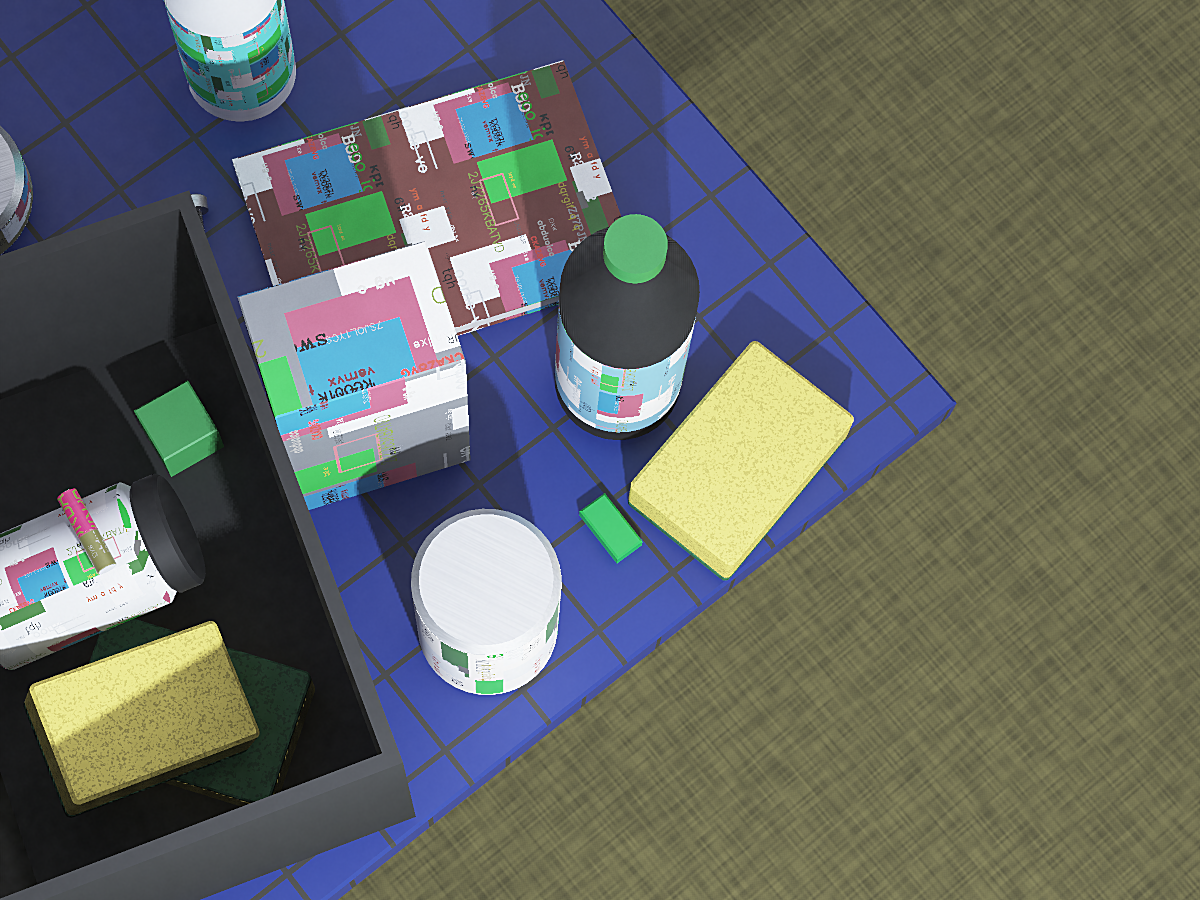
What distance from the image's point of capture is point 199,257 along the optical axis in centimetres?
122.6

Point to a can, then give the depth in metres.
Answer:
(486, 600), 1.245 metres

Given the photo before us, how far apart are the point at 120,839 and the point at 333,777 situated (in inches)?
8.10

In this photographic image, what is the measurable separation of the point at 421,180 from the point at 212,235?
12.0 centimetres

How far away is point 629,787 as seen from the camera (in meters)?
2.160

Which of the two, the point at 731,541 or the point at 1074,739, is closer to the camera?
the point at 731,541

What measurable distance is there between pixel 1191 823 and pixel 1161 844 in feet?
0.106

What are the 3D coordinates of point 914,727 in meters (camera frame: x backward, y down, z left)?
(-2.183, 0.238, -0.270)

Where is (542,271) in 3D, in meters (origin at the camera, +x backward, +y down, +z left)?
(-1.396, -0.098, 0.032)

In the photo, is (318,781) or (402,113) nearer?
(318,781)

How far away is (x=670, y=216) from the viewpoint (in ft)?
4.670

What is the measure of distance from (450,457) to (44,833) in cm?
28.7

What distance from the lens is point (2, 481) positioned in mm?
1364

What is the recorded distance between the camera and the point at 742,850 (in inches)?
84.58

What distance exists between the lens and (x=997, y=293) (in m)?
2.299

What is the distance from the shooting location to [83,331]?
4.370 ft

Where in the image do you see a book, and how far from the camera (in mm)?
(446, 188), 1408 mm

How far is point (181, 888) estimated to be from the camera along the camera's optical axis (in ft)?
4.108

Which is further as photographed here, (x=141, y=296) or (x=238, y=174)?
(x=238, y=174)
